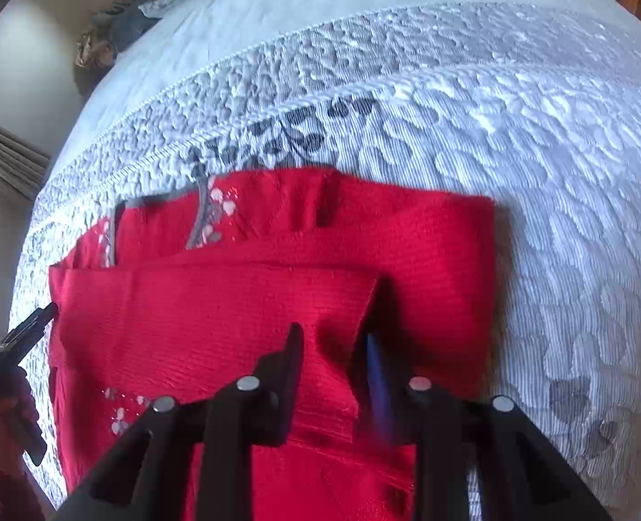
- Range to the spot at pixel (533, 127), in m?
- It's about 0.128 metres away.
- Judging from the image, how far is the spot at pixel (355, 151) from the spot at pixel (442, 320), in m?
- Straight line: 0.125 metres.
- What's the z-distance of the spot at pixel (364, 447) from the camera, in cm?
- Somewhere near 10.7 centimetres.
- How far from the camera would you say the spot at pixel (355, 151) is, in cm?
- Its depth is about 17.8 centimetres.
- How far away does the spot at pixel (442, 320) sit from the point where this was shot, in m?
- I'd estimate 0.109 metres.
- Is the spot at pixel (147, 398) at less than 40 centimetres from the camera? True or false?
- True
